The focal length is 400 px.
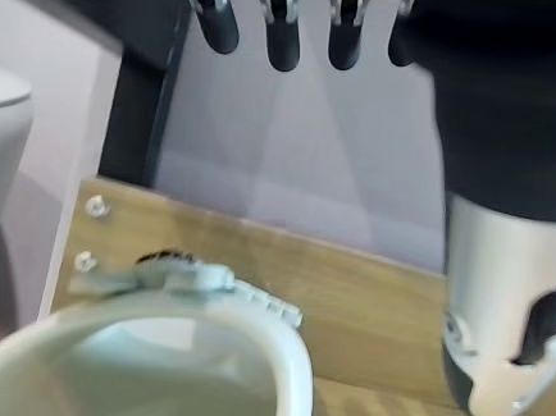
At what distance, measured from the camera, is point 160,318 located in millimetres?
149

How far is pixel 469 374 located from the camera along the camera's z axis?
9.3cm

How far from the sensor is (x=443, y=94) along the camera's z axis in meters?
0.07

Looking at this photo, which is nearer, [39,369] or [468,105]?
[468,105]

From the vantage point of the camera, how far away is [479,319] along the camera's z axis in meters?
0.09

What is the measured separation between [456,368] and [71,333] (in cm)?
12.5

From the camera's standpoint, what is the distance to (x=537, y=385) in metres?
0.09

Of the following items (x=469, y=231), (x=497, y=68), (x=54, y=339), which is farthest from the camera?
(x=54, y=339)

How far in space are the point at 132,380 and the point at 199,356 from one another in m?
0.03

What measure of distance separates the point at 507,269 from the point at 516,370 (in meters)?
0.03

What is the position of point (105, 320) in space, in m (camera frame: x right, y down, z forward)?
(-0.059, 0.039, 0.138)

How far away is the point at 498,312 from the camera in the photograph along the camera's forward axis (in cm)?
8.1

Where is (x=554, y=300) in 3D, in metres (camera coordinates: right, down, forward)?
(0.054, 0.018, 0.075)

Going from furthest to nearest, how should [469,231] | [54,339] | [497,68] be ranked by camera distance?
1. [54,339]
2. [469,231]
3. [497,68]

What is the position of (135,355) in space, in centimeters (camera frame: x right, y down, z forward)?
(-5.2, 5.4, 14.7)

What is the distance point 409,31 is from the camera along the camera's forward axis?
63 mm

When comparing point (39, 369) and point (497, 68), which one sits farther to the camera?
point (39, 369)

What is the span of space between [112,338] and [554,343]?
0.14 m

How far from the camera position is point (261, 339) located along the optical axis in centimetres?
13.3

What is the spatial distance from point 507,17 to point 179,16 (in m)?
0.24

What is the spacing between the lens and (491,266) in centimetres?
7.7

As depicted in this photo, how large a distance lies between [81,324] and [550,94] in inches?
5.81
